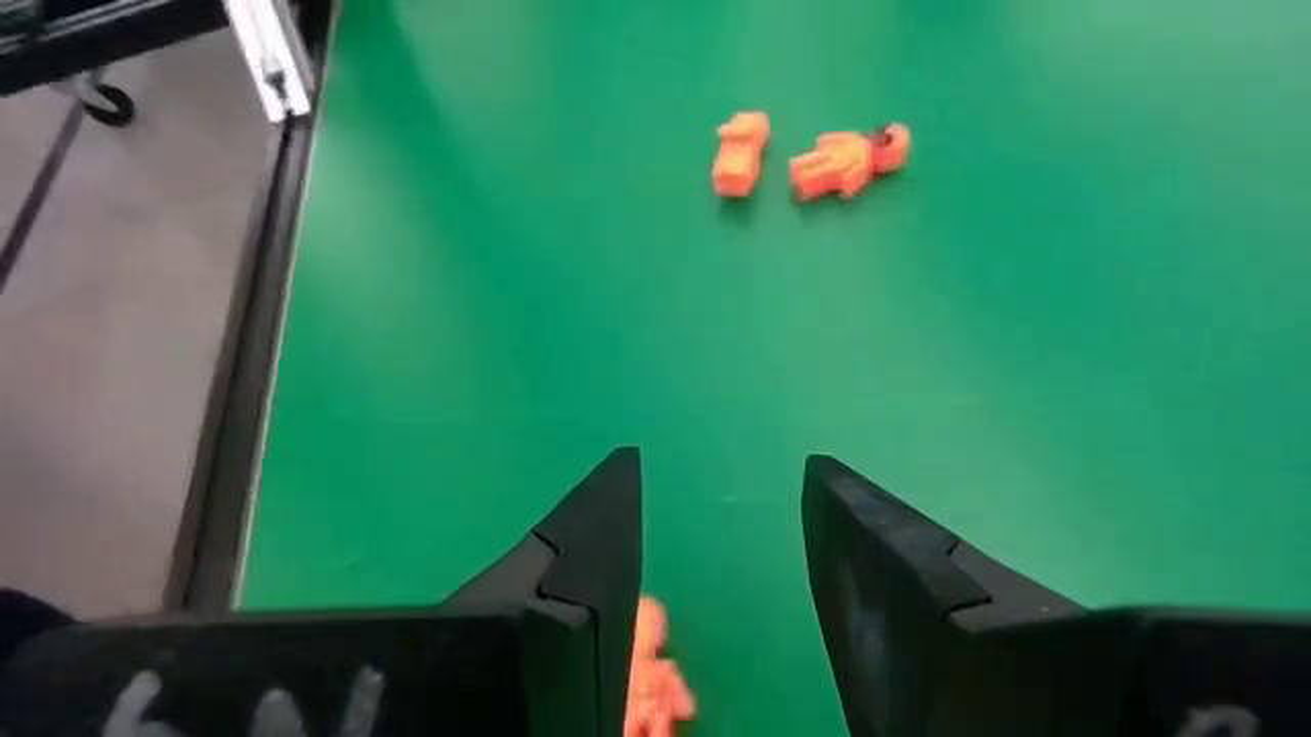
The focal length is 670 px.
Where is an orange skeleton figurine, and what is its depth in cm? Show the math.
Pixel: (853, 156)
Endpoints: (792, 172), (905, 155)
Apparent size = sqrt((905 - 792)^2 + (172 - 155)^2) = 114 px
Real size: about 3.5 cm
Distance from the camera = focal length * real size / apparent size = 670 * 3.5 / 114 = 20.6 cm
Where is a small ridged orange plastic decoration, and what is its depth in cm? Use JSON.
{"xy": [744, 134], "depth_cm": 21.1}
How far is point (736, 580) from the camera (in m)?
0.155
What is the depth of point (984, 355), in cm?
17.4
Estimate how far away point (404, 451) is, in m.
0.190
